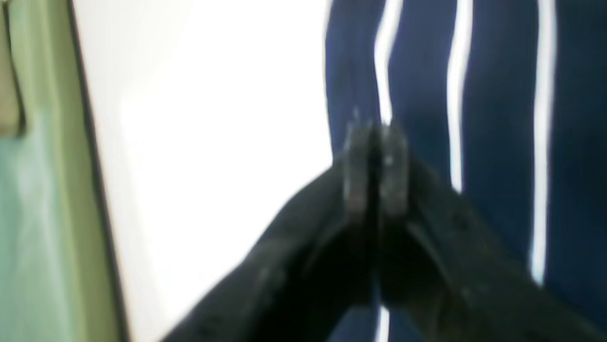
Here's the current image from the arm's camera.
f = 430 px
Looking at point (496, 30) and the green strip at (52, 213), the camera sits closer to point (496, 30).
